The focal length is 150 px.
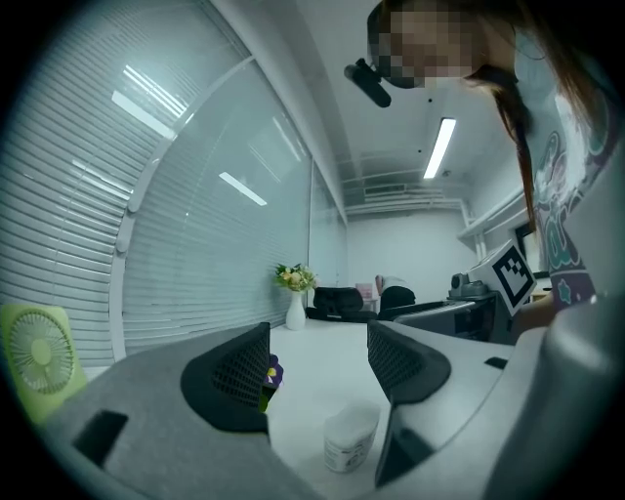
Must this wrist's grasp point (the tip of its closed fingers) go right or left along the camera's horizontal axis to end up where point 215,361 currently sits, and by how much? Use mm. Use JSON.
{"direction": "left", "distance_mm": 45}

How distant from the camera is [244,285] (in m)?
0.58

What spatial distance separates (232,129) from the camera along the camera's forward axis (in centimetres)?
49.6

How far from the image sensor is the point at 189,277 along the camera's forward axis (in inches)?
14.36

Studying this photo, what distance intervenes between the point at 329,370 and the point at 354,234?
132.39 inches

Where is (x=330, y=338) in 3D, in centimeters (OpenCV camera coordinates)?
(5.5, 38.7, 59.6)

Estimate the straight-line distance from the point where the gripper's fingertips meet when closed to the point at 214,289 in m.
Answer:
0.51

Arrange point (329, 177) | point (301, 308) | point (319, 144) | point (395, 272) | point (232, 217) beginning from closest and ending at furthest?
point (232, 217) < point (301, 308) < point (319, 144) < point (329, 177) < point (395, 272)

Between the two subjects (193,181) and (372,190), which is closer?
(193,181)

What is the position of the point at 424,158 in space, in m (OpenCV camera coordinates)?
(2.139, -1.868, 2.301)

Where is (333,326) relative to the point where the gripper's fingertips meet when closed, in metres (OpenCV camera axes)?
(0.079, 0.374, 0.667)

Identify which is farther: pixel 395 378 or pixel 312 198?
pixel 312 198

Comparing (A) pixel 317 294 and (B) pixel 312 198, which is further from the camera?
(B) pixel 312 198

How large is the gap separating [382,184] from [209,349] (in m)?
3.66

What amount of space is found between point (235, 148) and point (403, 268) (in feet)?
11.18

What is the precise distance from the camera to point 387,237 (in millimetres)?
3243

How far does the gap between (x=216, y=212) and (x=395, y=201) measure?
3348 mm

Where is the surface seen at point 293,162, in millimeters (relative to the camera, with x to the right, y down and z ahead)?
(-195, -706, 1062)

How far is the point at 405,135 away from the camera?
192.5 cm

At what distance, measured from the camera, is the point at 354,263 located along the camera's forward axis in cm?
331.9

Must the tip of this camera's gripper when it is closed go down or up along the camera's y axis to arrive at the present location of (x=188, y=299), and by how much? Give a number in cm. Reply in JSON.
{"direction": "down", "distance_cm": 9.4}

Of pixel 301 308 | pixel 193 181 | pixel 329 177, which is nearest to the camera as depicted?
pixel 193 181

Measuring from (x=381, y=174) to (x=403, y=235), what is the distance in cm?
147.5

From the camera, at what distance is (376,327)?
84 millimetres

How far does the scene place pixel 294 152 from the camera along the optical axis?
1086 millimetres

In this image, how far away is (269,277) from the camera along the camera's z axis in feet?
2.46

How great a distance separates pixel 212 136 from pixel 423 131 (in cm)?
301.8
